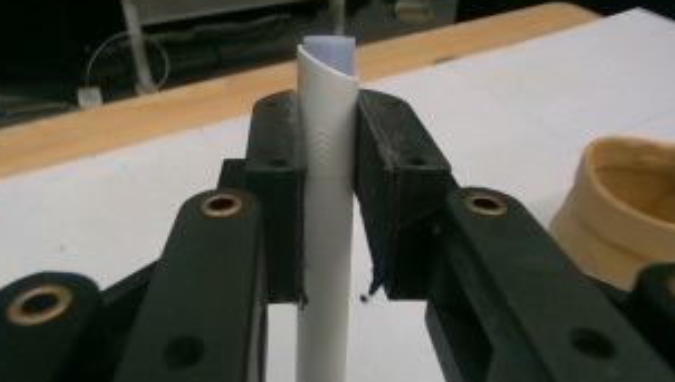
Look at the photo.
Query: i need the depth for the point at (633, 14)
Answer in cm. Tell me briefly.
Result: Depth: 56 centimetres.
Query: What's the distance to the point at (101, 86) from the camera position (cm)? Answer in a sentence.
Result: I'd estimate 160 centimetres.
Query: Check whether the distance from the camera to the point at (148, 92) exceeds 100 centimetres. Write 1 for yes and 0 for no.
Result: 1
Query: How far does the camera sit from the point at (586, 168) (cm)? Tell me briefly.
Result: Around 22 centimetres.
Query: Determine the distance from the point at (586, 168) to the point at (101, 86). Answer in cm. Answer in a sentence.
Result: I get 169 centimetres.
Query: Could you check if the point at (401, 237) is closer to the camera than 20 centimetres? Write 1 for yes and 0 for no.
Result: 1
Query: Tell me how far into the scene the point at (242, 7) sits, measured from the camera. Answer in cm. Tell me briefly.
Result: Roughly 167 centimetres.
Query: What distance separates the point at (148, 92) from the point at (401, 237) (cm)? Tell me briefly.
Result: 165 centimetres or so.
